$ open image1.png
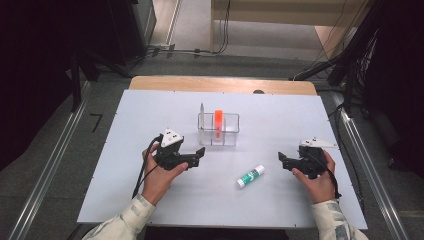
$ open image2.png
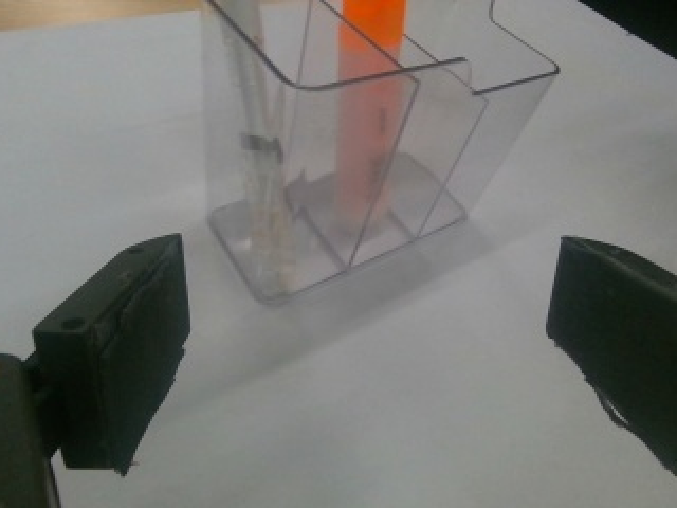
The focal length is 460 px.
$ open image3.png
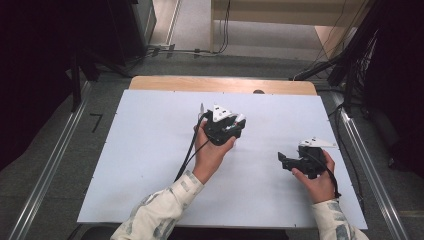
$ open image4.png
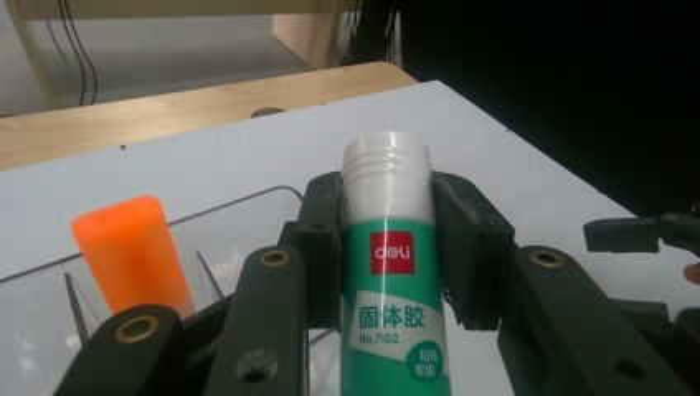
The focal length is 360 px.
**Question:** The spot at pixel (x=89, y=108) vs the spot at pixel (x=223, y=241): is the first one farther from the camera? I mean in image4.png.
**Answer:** Yes

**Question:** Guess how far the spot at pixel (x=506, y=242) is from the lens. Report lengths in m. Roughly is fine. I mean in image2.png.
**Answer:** It's about 0.24 meters away.

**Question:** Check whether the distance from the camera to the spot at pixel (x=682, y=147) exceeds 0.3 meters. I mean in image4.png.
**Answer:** Yes

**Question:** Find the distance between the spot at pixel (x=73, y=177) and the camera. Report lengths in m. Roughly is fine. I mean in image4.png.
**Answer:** 0.26 meters.

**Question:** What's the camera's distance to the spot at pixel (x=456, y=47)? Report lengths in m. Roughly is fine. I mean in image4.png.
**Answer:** Somewhere near 1.16 meters.

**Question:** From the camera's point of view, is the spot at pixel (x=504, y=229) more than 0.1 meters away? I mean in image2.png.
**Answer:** Yes

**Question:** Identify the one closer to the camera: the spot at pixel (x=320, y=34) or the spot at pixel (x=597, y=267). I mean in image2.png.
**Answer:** Closer: the spot at pixel (x=597, y=267)

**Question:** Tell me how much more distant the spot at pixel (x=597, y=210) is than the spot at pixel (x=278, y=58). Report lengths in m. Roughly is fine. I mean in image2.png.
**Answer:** by 0.11 meters

